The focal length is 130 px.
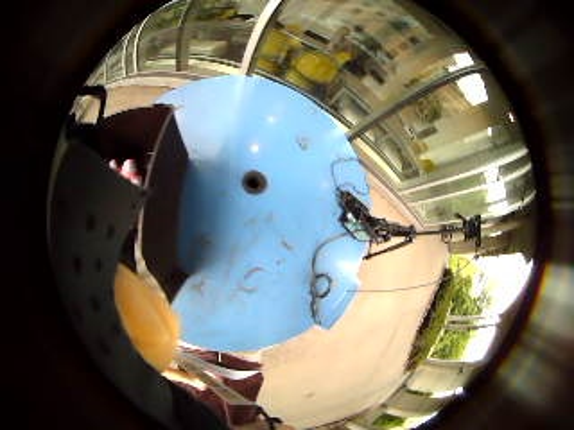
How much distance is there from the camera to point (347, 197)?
455mm

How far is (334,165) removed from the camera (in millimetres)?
501

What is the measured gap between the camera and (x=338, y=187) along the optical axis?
19.10 inches

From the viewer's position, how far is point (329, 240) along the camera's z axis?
442 mm
